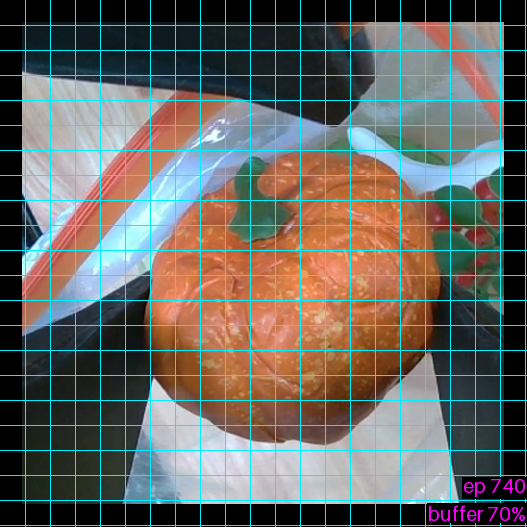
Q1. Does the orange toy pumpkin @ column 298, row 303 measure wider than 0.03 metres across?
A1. yes

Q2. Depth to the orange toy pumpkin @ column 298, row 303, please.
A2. The orange toy pumpkin @ column 298, row 303 sits about 0.102 metres away.

